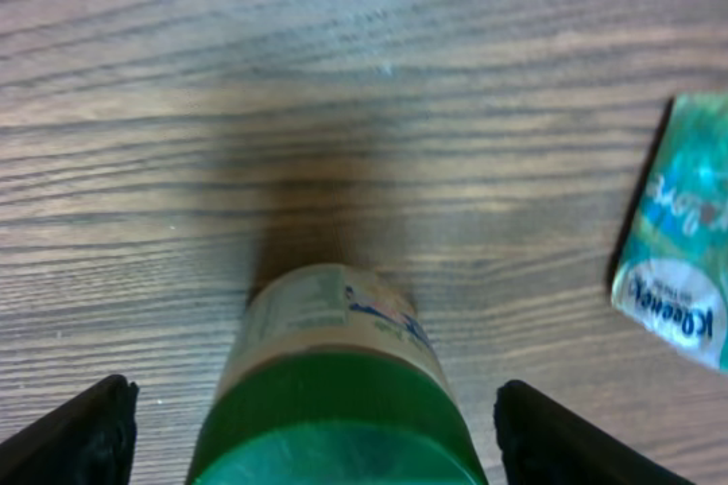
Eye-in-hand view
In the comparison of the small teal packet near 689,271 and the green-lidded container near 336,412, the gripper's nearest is the green-lidded container.
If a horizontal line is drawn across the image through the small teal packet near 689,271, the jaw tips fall below it.
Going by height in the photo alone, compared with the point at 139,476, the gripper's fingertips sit higher.
